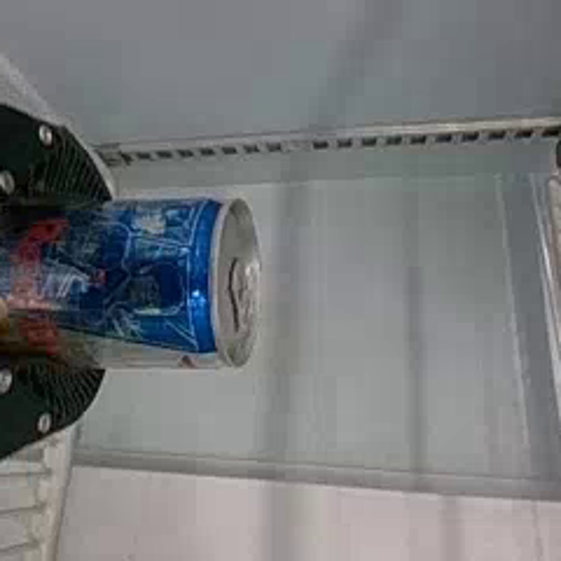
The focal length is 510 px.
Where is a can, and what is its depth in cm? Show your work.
Pixel: (33, 286)
Edge pixels: (52, 209), (52, 354)
Span in pixels = 354 − 209 = 145 px
Physical span ≈ 4.4 cm
Distance from the camera = focal length × physical span / span in pixels = 510 × 4.4 / 145 = 15.5 cm
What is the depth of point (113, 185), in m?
0.350
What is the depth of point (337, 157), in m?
0.310
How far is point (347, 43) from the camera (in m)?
0.231
